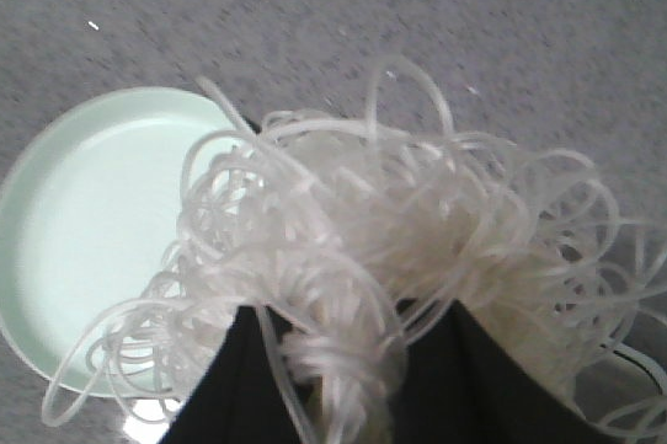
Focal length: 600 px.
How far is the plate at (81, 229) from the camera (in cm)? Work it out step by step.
True size ≈ 17.3 cm
Opposite edges: (15, 350), (155, 87)
Apparent size = √((155 - 15)² + (350 - 87)²) = 298 px
Distance = focal length × true size / apparent size = 600 × 17.3 / 298 = 34.8 cm
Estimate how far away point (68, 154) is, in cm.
39.2
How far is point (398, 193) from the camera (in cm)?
12.8
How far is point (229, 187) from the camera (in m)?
0.15
